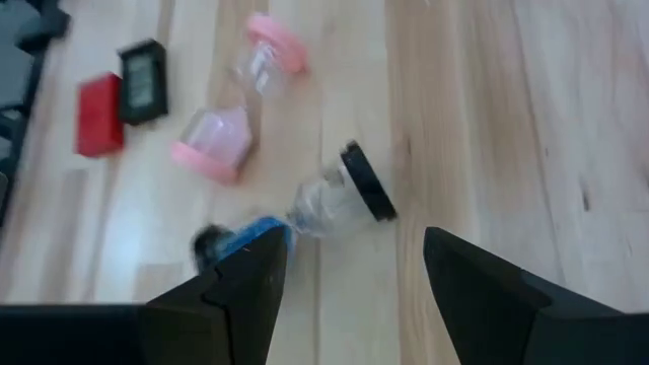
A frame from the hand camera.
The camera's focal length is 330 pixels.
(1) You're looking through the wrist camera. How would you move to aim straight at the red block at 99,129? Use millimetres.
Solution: 181 mm left; 7 mm up
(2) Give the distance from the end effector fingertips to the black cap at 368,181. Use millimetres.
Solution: 46 mm
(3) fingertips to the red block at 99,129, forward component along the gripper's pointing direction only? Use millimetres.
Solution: 150 mm
